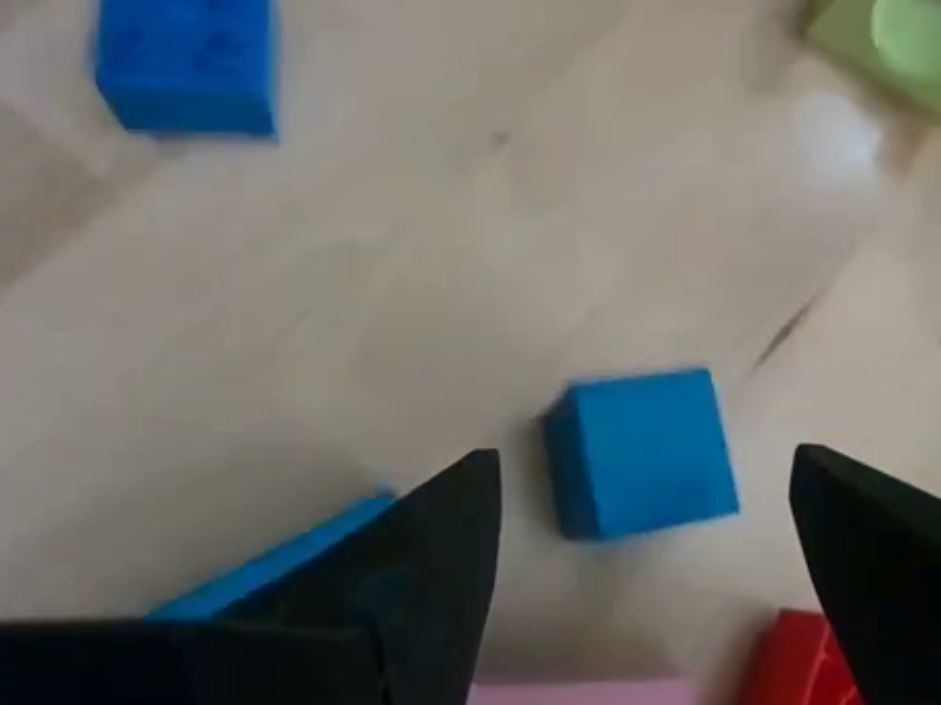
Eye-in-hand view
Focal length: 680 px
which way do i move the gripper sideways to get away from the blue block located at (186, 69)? Right.
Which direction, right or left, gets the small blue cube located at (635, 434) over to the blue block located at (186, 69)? Left.
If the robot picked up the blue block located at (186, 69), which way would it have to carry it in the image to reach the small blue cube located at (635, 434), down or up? Down.
